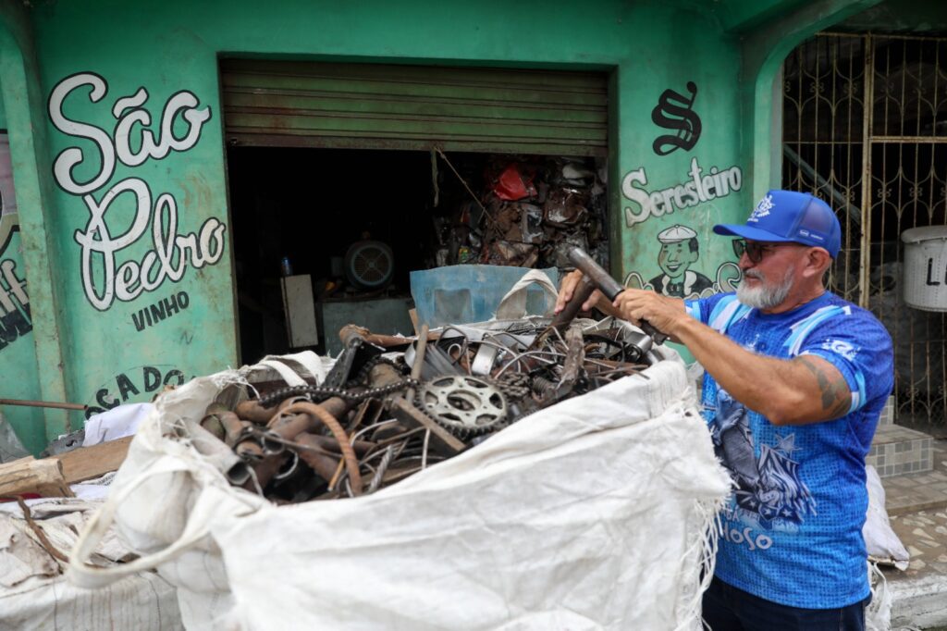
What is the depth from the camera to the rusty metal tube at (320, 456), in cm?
128.9
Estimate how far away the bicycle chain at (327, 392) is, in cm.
151.8
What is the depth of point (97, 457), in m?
2.924
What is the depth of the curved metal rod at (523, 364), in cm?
181.8
